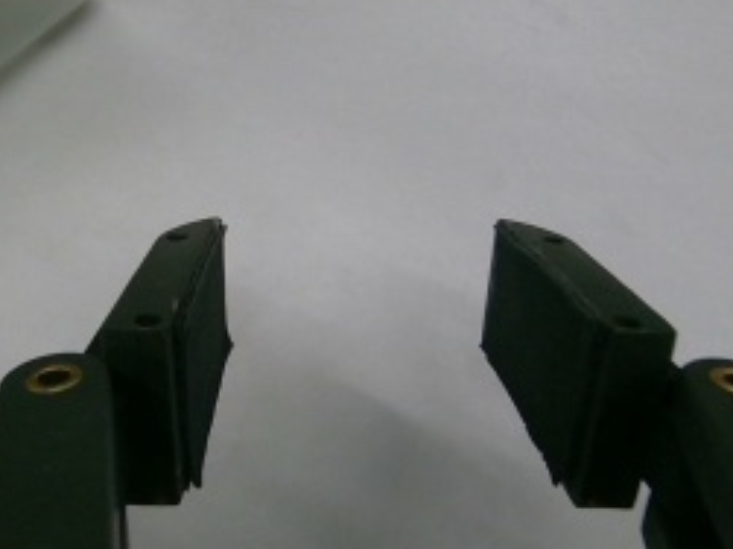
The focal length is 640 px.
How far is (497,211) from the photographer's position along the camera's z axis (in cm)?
16.2

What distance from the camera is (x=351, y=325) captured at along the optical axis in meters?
0.135

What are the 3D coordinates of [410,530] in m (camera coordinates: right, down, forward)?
(0.007, 0.044, 0.112)

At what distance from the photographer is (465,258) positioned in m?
0.151

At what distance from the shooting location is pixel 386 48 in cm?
19.7

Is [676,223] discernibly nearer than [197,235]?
No

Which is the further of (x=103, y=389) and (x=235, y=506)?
(x=235, y=506)

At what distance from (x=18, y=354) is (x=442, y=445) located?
83 millimetres

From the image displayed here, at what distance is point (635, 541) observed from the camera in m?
0.118

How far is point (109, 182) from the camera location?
14.7 cm

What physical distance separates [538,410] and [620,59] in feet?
0.539

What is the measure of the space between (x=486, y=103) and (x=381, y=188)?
50 mm

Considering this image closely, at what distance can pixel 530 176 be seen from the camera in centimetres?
17.2

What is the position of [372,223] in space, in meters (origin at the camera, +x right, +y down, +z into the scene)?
(0.001, -0.012, 0.153)

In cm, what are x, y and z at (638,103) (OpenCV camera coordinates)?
(8.2, -5.2, 19.9)

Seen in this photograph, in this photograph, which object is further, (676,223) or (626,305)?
(676,223)

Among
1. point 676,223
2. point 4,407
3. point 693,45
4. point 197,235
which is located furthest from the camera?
point 693,45

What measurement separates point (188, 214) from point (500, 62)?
11.4 cm

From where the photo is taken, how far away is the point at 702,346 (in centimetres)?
14.7

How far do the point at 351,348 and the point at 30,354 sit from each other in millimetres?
64

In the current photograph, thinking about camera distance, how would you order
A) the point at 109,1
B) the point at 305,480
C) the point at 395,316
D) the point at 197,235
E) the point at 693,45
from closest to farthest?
the point at 197,235, the point at 305,480, the point at 395,316, the point at 109,1, the point at 693,45

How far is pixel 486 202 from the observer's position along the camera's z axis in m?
0.163

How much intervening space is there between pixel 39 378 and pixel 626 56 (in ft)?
0.683
